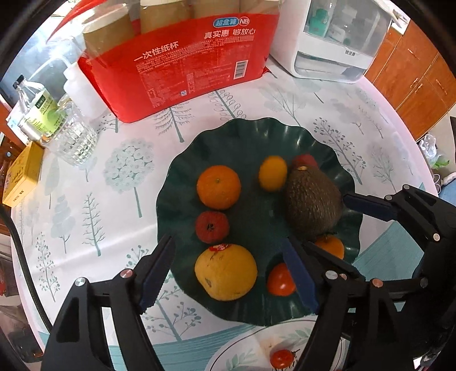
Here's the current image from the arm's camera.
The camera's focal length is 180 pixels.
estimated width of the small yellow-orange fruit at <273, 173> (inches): 1.2
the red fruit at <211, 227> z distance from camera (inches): 6.4
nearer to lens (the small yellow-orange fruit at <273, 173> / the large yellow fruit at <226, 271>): large yellow fruit
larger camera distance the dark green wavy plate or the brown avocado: dark green wavy plate
